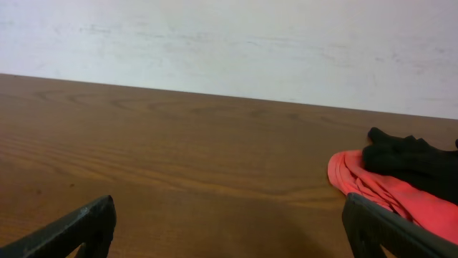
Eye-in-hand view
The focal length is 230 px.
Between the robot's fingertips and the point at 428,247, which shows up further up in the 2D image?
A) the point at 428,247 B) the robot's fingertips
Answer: B
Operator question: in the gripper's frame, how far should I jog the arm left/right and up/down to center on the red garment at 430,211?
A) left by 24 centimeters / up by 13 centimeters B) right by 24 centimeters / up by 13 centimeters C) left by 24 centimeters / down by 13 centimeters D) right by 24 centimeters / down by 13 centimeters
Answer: D
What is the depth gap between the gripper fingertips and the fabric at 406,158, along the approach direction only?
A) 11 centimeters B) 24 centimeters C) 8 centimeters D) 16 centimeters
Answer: B
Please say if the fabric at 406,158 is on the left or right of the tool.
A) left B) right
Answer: B
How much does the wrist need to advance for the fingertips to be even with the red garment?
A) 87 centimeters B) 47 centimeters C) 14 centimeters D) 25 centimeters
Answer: C
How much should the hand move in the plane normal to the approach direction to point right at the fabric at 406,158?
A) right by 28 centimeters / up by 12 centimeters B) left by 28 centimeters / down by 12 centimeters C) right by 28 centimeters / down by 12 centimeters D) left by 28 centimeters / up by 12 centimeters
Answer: C
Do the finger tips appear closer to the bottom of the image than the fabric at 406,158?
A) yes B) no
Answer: A
